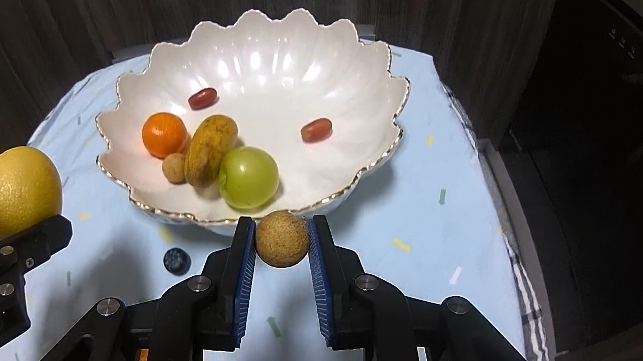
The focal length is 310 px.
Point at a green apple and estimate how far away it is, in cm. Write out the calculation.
Position in the image: (249, 183)
Edges: (219, 173), (279, 187)
Size in the image = √((279 - 219)² + (187 - 173)²) = 62 px
Real size ≈ 4.7 cm
Distance from the camera = focal length · real size / size in the image = 310 · 4.7 / 62 = 23.5 cm
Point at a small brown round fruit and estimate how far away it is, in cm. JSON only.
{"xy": [281, 238], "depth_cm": 10.6}
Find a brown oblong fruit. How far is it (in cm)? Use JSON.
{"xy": [209, 149], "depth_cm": 23.4}
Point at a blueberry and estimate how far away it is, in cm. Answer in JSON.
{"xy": [177, 259], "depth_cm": 21.4}
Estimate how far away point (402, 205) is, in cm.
23.2
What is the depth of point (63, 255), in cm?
22.6
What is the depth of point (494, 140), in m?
0.731
